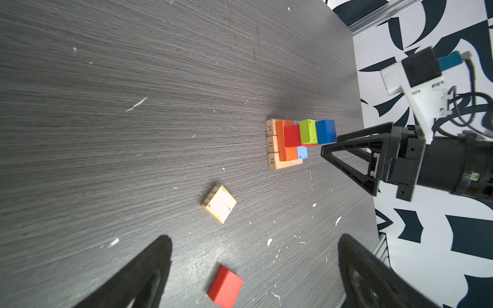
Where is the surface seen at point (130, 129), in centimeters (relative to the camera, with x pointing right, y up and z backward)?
(-11.5, 1.5, -16.1)

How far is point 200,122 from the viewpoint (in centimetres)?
20.7

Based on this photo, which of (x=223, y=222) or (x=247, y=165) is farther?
(x=247, y=165)

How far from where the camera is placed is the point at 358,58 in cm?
66.2

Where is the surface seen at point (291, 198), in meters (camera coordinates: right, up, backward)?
(0.070, -0.085, -0.306)

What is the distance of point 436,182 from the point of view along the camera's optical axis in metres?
0.18

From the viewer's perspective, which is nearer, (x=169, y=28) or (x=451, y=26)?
(x=169, y=28)

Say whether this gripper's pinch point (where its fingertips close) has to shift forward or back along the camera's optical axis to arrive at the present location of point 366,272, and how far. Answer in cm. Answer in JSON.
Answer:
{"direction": "back", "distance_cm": 2.2}

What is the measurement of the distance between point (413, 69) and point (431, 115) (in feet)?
0.16

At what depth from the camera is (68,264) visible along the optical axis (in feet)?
0.42

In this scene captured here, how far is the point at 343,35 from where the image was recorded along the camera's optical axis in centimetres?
56.6

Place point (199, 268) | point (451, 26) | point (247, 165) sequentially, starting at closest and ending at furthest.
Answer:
1. point (199, 268)
2. point (247, 165)
3. point (451, 26)

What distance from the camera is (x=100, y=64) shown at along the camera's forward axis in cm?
15.2

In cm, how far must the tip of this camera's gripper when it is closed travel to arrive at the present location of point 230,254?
14.6

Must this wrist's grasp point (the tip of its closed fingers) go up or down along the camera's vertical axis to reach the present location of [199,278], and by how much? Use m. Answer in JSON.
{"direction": "down", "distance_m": 0.084}

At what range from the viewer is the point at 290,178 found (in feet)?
1.01

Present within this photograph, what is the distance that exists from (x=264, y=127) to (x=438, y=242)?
682mm

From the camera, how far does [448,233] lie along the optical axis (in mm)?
516

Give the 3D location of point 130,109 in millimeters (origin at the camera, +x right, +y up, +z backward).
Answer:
(-116, 33, -163)

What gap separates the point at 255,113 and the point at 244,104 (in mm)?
25

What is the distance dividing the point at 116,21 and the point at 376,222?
2.809 feet

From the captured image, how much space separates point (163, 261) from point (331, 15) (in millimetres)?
665

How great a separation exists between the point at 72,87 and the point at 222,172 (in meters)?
0.15

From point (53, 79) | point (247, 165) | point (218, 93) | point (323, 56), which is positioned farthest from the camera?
point (323, 56)

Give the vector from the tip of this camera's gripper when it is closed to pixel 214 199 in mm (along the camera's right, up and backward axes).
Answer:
(-42, -5, -100)

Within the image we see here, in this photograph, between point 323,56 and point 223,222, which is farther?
point 323,56

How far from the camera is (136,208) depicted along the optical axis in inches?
6.22
